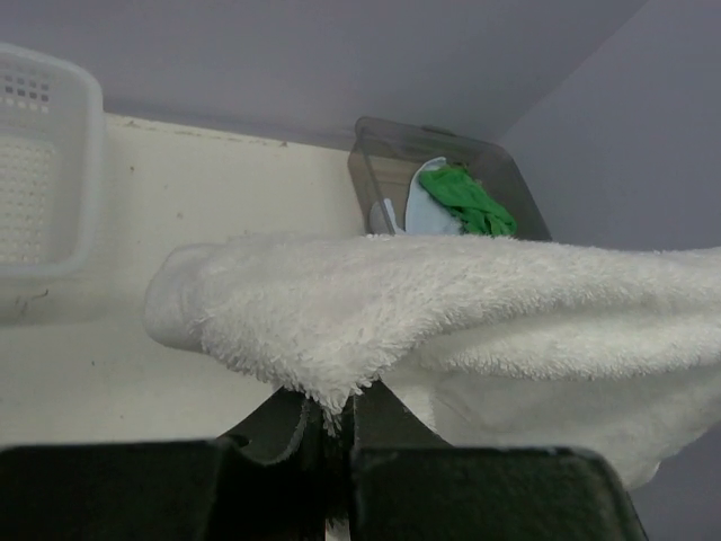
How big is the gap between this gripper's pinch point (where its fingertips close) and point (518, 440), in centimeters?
9.4

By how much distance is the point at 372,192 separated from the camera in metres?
0.70

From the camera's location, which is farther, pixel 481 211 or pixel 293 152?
pixel 481 211

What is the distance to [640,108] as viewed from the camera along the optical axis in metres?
0.75

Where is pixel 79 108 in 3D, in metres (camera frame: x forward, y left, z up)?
(0.476, 0.316, 0.181)

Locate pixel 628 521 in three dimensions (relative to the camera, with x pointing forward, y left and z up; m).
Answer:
(0.032, -0.019, -0.018)

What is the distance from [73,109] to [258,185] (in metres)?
0.25

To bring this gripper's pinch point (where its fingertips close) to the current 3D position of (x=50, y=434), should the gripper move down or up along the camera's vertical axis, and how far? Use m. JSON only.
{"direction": "down", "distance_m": 0.126}

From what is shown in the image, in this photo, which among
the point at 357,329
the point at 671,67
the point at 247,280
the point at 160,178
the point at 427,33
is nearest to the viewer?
the point at 357,329

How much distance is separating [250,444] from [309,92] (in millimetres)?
687

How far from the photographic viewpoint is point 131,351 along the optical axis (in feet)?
1.56

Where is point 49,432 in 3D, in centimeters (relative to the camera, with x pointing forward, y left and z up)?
(40.7, 29.9, -14.8)

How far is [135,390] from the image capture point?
0.46 m

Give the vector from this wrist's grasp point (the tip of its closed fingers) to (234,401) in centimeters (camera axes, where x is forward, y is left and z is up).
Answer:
(36.1, 14.7, -12.4)

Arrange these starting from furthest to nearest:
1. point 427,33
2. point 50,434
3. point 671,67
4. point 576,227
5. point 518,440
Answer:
point 576,227, point 671,67, point 427,33, point 50,434, point 518,440

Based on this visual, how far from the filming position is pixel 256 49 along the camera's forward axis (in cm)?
58.1

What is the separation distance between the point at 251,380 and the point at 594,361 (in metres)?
0.47

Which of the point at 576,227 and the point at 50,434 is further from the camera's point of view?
the point at 576,227

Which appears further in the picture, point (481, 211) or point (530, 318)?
point (481, 211)

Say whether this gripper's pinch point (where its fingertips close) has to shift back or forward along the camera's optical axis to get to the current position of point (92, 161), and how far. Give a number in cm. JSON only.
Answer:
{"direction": "forward", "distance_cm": 29.1}

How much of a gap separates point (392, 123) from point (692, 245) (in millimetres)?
533

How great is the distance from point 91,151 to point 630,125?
32.45 inches

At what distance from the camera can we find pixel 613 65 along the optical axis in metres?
0.78

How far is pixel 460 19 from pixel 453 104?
7.18 inches

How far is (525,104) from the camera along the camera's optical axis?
0.88m

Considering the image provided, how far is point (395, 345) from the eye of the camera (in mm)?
102

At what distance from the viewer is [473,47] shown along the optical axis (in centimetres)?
69.8
